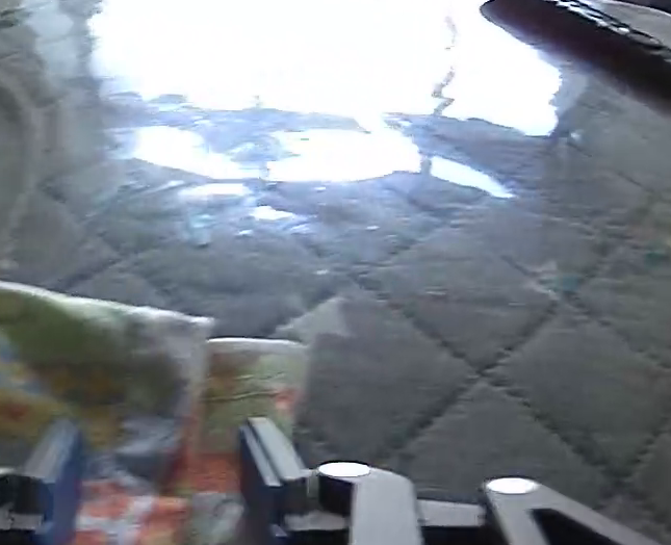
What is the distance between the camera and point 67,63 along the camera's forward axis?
0.36 metres

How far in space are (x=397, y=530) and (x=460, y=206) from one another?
0.23 metres

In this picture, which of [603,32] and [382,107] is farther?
[603,32]

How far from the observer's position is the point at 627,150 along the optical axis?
1.200 feet

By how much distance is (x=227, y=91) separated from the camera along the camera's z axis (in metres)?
0.35

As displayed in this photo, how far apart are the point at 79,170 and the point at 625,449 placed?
214mm

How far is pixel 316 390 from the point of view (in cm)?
21.3

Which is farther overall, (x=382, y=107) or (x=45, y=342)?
(x=382, y=107)

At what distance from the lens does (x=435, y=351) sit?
23.3 cm

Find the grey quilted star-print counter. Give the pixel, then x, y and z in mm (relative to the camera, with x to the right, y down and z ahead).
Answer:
(575, 317), at (83, 15, 256)

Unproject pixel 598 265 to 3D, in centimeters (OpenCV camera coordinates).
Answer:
(10.0, -0.2, 28.1)

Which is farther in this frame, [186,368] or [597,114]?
[597,114]

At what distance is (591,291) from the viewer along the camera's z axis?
0.883ft

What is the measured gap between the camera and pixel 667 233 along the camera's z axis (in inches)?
12.20

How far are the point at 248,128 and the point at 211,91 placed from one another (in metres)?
0.04

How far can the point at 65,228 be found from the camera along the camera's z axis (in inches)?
9.86

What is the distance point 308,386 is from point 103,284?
0.07 m

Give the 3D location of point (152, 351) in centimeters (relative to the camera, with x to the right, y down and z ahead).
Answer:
(-4.5, 1.9, 18.6)
